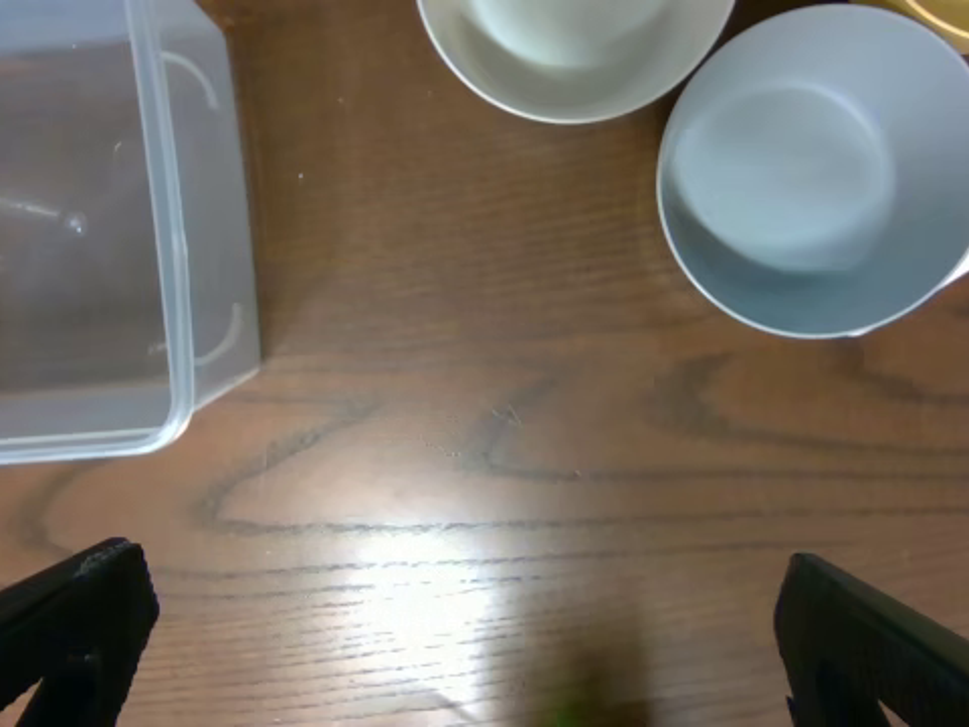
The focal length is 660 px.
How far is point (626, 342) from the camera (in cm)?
29.8
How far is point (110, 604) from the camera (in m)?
0.087
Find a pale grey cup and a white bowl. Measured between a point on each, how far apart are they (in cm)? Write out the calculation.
Pale grey cup: pixel (830, 158), depth: about 27.9 cm
White bowl: pixel (570, 61), depth: about 28.5 cm
Gap in the image plane: about 11.9 cm
Depth gap = 28.5 - 27.9 = 0.6 cm
Distance = sqrt(gap in the image plane^2 + depth gap^2) = sqrt(11.9^2 + 0.6^2) = 11.9 cm
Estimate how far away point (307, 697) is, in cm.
33.4
